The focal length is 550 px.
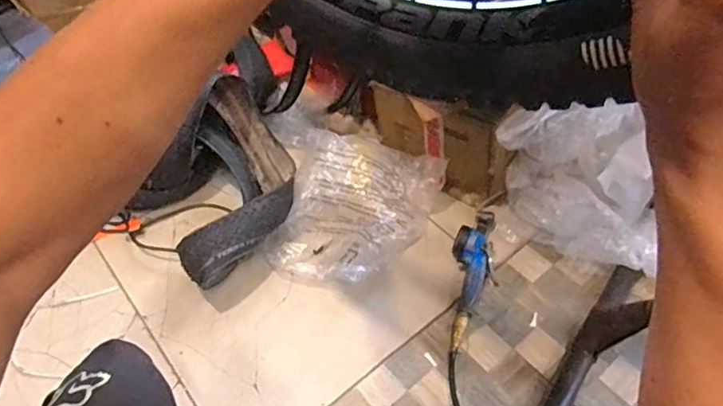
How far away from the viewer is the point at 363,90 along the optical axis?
1417 mm

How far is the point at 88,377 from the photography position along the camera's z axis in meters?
0.482

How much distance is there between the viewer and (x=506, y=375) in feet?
3.215

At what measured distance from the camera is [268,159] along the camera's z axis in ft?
4.359

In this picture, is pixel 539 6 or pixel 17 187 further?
pixel 539 6

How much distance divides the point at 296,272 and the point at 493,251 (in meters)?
0.405

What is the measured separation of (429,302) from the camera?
107.4 centimetres

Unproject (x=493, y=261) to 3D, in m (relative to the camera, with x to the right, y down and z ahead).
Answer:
(0.274, 0.121, 1.143)

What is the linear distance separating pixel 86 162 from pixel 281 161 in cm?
107.2

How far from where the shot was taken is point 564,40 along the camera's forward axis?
372mm

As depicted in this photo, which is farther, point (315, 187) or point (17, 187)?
point (315, 187)

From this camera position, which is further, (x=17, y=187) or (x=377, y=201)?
(x=377, y=201)

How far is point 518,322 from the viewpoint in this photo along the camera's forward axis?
1046 mm

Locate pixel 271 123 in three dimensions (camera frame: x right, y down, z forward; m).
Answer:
(-0.230, -0.202, 1.392)

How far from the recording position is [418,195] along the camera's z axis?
122.3cm

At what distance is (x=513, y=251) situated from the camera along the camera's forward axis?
115.0cm

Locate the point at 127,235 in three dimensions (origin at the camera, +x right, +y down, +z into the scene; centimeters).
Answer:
(-50.3, 6.9, 116.6)

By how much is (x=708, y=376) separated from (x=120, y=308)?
1034mm

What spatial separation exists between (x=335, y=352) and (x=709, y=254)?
83.3cm

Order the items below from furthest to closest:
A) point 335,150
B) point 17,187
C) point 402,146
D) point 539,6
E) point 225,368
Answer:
point 402,146, point 335,150, point 225,368, point 539,6, point 17,187

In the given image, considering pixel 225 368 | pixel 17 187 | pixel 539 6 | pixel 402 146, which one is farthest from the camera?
pixel 402 146

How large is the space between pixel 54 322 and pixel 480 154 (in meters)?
0.897

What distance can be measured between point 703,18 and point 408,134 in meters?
1.014
